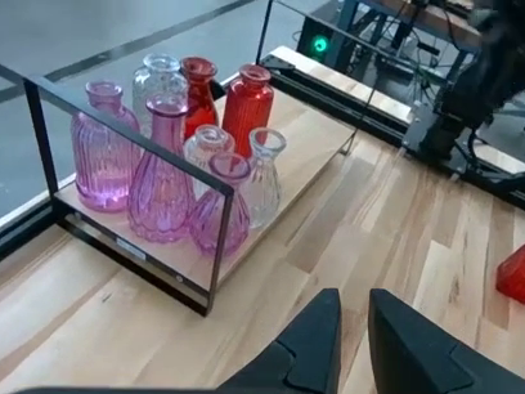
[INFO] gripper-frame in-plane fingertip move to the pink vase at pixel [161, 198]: Left: 164 mm, then down: 48 mm.
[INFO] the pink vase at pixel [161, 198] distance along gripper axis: 291 mm.
